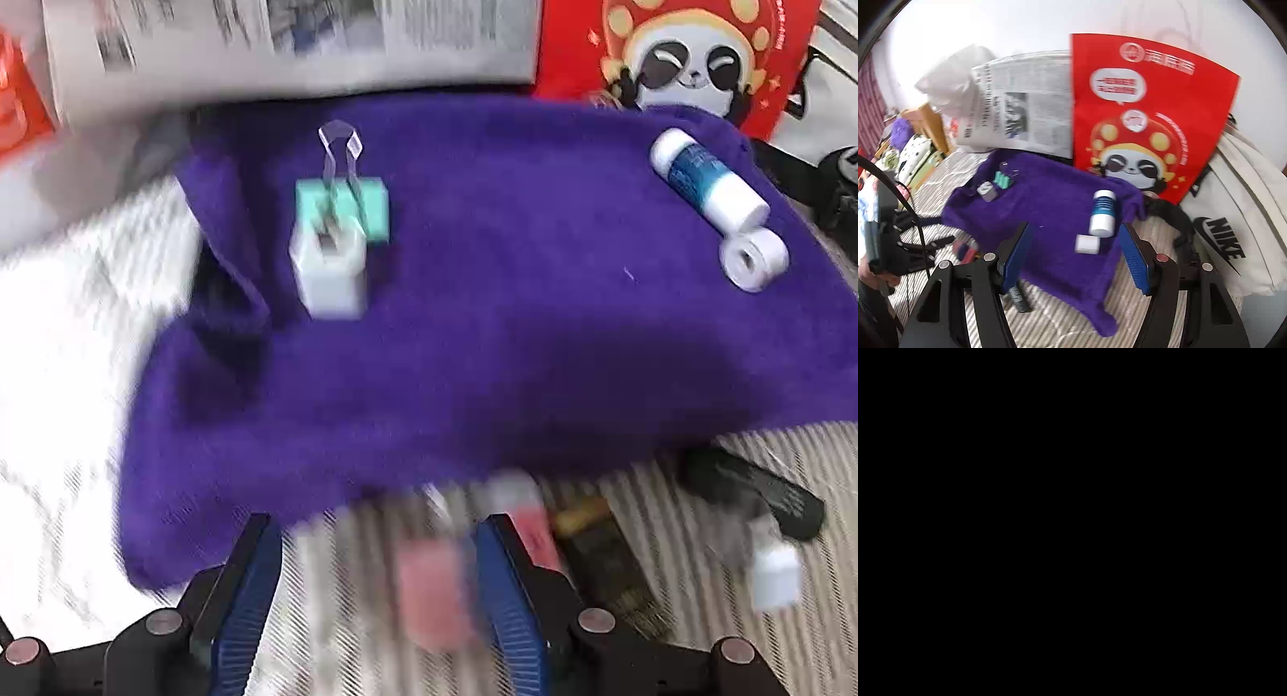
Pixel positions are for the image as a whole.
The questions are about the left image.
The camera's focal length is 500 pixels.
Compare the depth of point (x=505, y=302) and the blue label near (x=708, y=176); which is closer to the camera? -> Closer: point (x=505, y=302)
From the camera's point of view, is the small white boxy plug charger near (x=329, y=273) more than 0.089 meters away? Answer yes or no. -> yes
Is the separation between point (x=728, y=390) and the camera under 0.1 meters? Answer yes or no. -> no
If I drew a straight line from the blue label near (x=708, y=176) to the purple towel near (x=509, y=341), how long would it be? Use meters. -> Approximately 0.174 meters.
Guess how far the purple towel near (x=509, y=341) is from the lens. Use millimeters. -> It's roughly 199 millimeters from the lens.
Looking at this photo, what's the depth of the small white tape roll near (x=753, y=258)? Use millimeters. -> It's 218 millimeters away.
